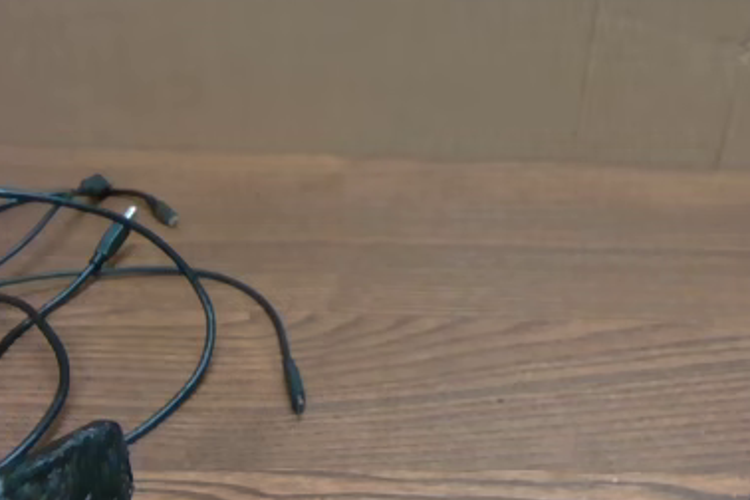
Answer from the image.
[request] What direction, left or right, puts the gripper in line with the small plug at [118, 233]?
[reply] left
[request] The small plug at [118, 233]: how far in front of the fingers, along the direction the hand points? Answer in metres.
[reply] 0.331
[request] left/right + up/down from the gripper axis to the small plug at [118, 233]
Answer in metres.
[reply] left by 0.233, then down by 0.124
